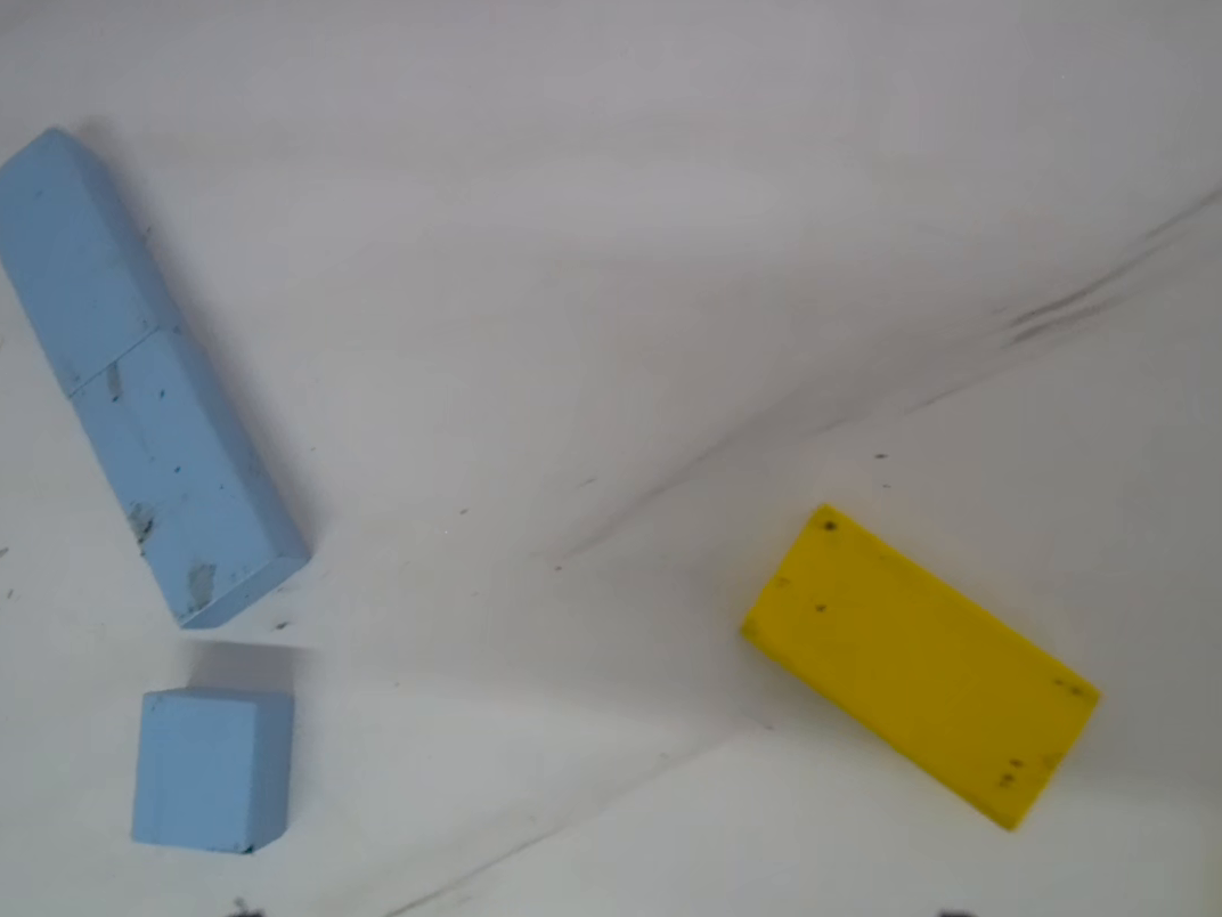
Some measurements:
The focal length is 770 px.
Input: Width across the small blue square, please. [cm] Tell me briefly.
Output: Roughly 3.2 centimeters.
Input: need distance the long blue bar at (140, 374) to the small blue square at (212, 767)
[cm] Tell me briefly.
Output: Looks like 8.6 centimeters.
Input: Find the distance between the long blue bar and the camera. [cm] Answer in a sentence.
Output: It's about 17.8 centimeters away.
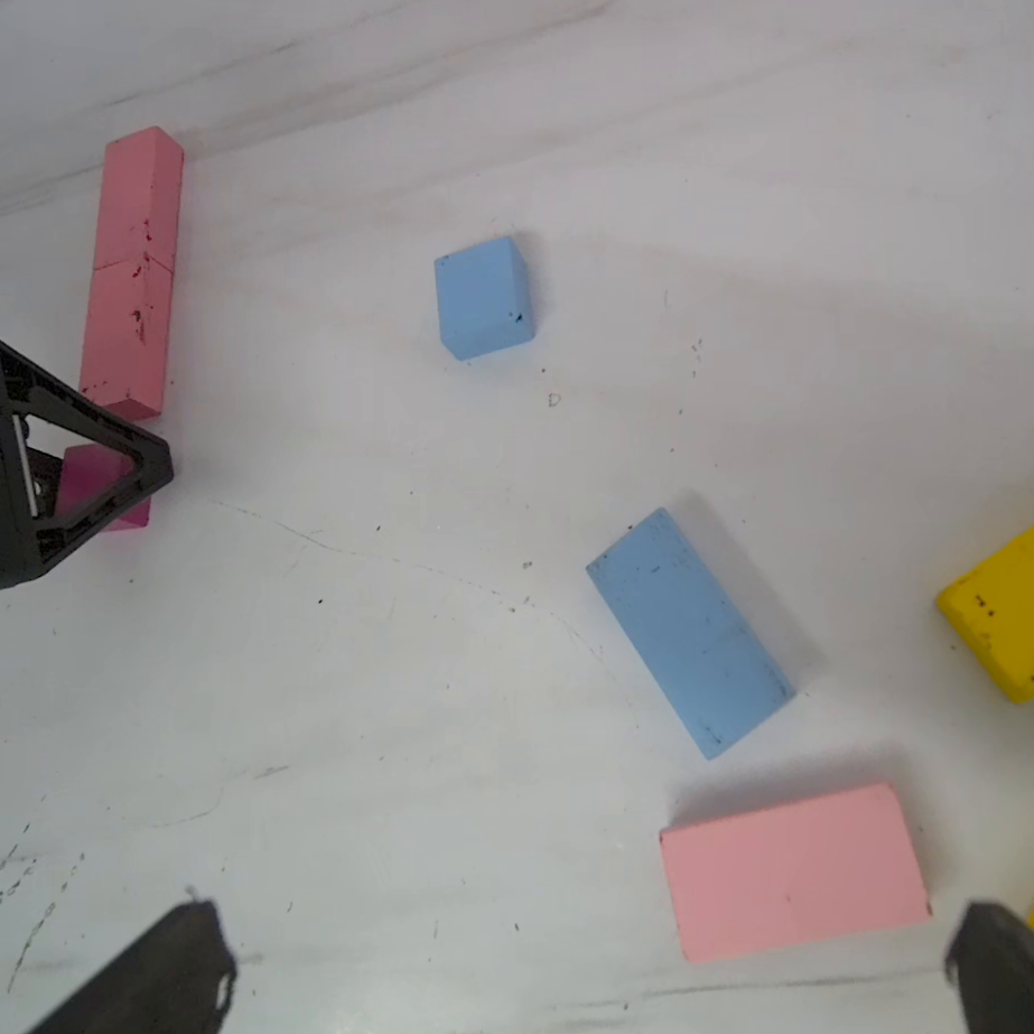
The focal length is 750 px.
Input: Width across the small blue cube, please. [cm] Tell me briefly.
Output: Roughly 3.3 centimeters.
Input: need distance the loose pink block at (793, 872) to the small blue cube at (481, 298)
[cm] Tell me briefly.
Output: Looks like 18.6 centimeters.
Input: Find the distance between the loose pink block and the camera. [cm] Answer in a sentence.
Output: It's about 18.5 centimeters away.
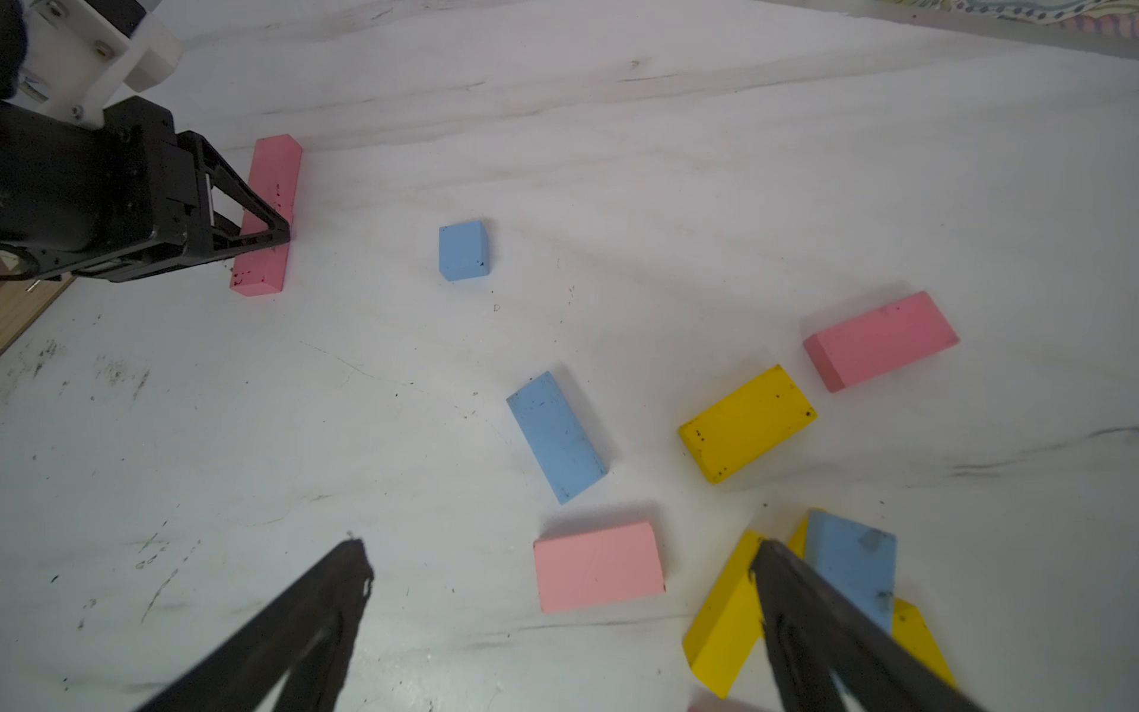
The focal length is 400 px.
Input: Find the distance between the loose blocks and the camera. [cm] Answer in a sentence.
Output: It's about 20.0 centimeters away.
